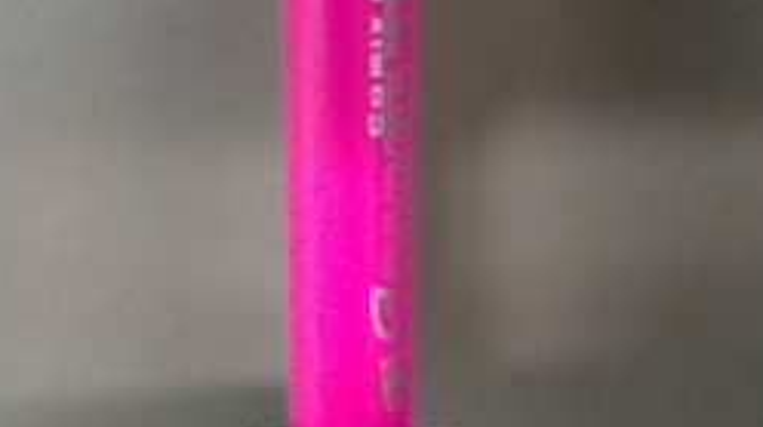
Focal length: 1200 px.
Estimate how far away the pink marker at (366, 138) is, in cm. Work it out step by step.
Real size ≈ 1.5 cm
Edge pixels: (287, 138), (413, 138)
Size in pixels = 413 − 287 = 126 px
Distance = focal length × real size ÷ size in pixels = 1200 × 1.5 ÷ 126 = 14.3 cm
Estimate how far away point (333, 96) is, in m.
0.136
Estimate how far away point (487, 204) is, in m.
0.182
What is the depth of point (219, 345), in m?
0.191
